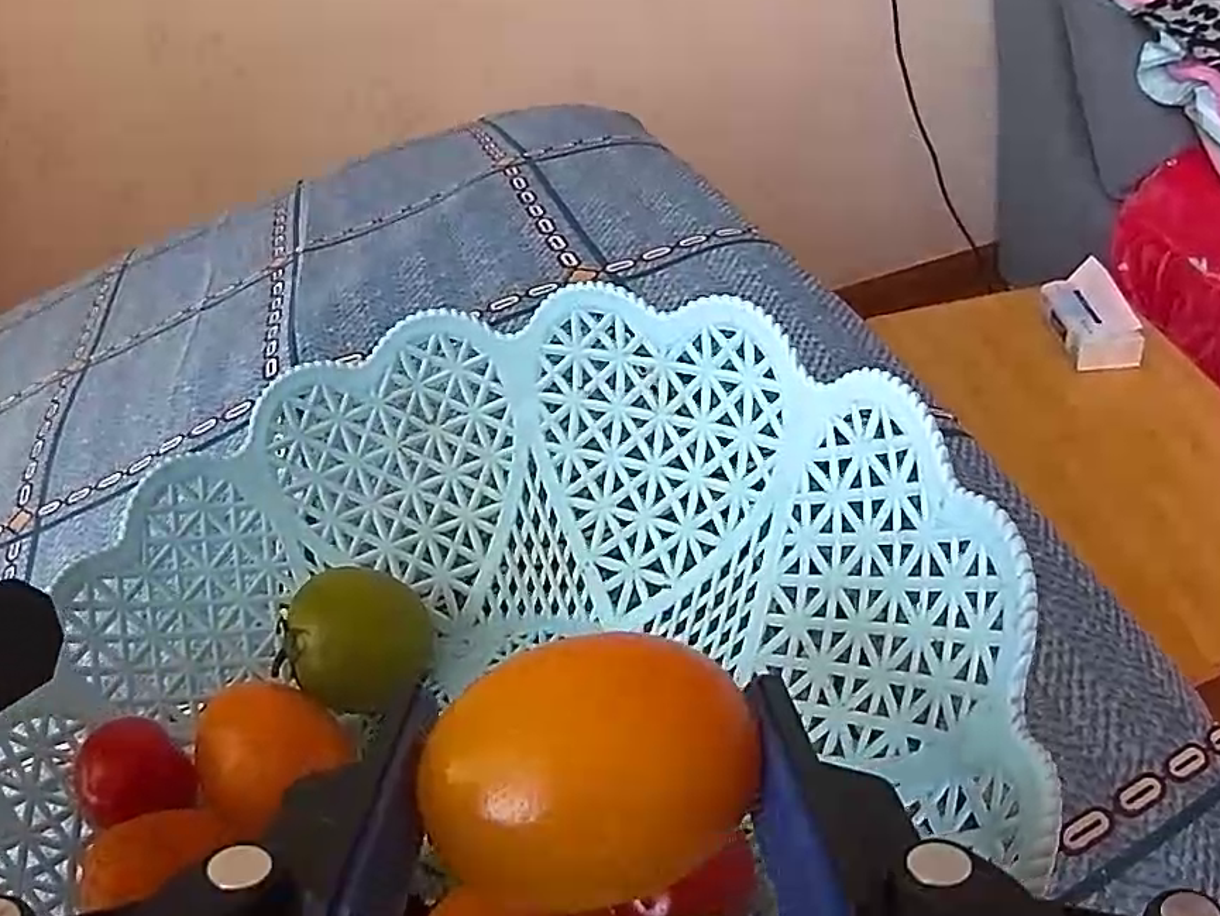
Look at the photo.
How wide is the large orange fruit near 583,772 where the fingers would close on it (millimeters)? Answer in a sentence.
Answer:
The real width of the large orange fruit near 583,772 is roughly 41 millimeters.
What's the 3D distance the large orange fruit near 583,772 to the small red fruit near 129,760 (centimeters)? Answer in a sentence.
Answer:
Measured in 3D, the distance from the large orange fruit near 583,772 to the small red fruit near 129,760 is 12.0 centimeters.
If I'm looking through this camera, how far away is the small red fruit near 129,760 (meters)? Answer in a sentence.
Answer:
From the lens, the small red fruit near 129,760 is about 0.159 meters away.
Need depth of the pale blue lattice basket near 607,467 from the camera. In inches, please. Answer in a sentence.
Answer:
The camera sees the pale blue lattice basket near 607,467 at a depth of 8.1 inches.
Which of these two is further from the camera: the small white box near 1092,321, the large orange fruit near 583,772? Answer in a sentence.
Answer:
Of the small white box near 1092,321 and the large orange fruit near 583,772, the one with the larger depth is the small white box.
